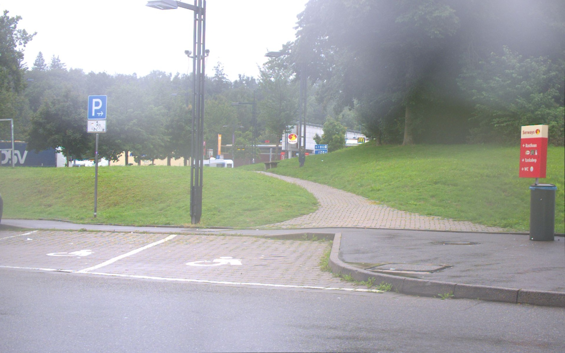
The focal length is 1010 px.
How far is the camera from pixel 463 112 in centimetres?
4933

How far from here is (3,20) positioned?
5528cm

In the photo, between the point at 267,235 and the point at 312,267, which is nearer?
the point at 312,267

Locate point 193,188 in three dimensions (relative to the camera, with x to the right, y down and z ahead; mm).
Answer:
(-2431, 419, 28027)

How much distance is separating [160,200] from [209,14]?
6.31 meters

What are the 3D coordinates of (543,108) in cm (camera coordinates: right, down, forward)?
(1051, -258, 4026)

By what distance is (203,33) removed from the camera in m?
23.1

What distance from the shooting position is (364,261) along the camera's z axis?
14.5m

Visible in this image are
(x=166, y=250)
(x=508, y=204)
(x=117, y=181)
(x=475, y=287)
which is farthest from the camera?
(x=117, y=181)

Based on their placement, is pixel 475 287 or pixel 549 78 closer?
pixel 475 287

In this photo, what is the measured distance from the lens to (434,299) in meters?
11.4

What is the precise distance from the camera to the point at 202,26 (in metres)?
23.2

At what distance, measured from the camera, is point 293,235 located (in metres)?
19.4

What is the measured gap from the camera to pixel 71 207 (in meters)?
28.3

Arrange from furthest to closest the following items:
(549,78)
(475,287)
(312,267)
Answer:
(549,78) → (312,267) → (475,287)

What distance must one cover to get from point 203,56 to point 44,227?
5.34m

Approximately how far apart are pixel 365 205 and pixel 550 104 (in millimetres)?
17246

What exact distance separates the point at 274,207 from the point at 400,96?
21442 millimetres

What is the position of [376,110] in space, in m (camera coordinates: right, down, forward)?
(5.15, -3.33, 54.15)

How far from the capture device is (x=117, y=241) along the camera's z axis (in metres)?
19.9

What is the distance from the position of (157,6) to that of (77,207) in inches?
334

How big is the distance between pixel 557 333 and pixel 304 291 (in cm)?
378

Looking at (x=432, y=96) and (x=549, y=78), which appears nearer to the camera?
(x=549, y=78)
